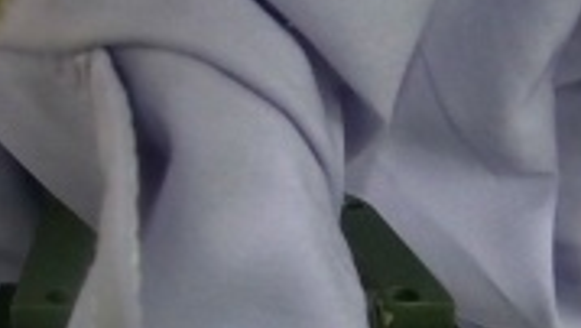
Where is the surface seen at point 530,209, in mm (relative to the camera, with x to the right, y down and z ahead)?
(40, 8, 133)

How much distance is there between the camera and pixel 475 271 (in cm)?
12.7

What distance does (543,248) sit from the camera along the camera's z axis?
13.5 cm

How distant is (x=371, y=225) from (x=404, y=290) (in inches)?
0.64

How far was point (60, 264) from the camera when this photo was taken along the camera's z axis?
8.1cm

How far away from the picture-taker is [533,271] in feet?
0.43

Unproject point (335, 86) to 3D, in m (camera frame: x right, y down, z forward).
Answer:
(0.005, -0.010, 0.097)

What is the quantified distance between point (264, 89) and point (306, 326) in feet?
0.09

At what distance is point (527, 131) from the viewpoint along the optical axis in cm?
12.7

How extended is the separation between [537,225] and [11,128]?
0.09 metres

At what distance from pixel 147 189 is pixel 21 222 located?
0.03 m

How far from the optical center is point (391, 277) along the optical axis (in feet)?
0.29

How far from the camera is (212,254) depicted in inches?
2.92

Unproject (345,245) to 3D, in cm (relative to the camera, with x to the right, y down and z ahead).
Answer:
(0.7, 1.0, 9.3)

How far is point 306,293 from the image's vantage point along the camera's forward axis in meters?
0.07

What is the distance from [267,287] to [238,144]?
17 millimetres

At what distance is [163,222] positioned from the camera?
7.6 centimetres
